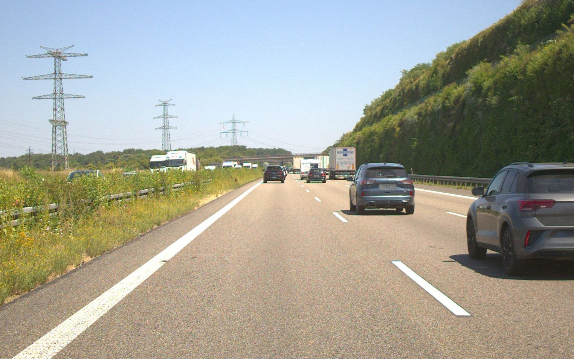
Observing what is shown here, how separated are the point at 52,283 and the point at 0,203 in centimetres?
302

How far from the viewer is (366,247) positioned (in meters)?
19.4

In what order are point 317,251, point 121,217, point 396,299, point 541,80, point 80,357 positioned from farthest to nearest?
point 541,80, point 121,217, point 317,251, point 396,299, point 80,357

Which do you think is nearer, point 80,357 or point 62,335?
point 80,357

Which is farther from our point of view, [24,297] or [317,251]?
[317,251]

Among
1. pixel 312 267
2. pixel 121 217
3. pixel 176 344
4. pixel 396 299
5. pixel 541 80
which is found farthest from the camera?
pixel 541 80

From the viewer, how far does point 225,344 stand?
28.6 feet

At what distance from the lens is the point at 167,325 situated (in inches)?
388

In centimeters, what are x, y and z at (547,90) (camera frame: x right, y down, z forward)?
(1678, -542, 6544)

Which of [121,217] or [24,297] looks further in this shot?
[121,217]

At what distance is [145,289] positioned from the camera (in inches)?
503

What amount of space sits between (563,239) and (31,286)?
6.39 meters

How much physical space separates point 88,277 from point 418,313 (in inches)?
209

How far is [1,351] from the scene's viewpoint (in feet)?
27.6

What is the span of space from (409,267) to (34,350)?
806cm

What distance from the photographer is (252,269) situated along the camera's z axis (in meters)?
15.3

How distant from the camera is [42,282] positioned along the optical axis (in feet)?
41.7

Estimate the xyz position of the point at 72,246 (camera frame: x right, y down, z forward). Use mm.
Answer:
(-3441, 1140, 16588)

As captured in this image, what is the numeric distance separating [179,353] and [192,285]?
4.79 meters

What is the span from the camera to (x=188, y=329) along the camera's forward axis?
959 cm

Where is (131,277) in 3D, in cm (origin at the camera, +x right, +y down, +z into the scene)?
(-210, 138, 1407)

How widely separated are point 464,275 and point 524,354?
6.00m

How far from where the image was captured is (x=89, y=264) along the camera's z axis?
632 inches
